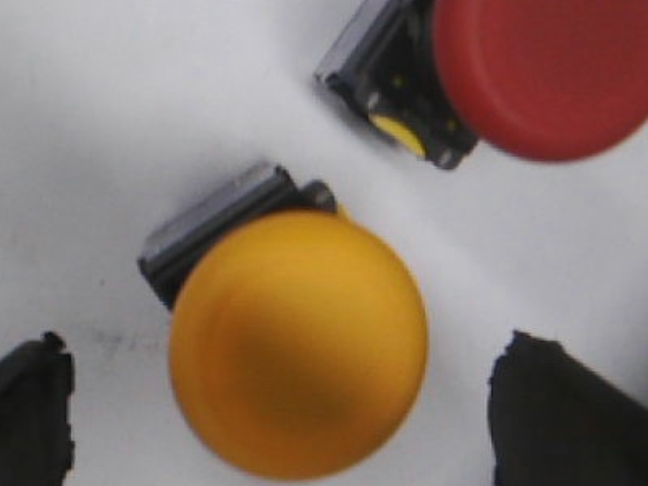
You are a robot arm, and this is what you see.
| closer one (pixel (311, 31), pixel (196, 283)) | pixel (196, 283) |
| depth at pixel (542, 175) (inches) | 7.9 |
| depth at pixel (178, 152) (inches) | 7.0 |
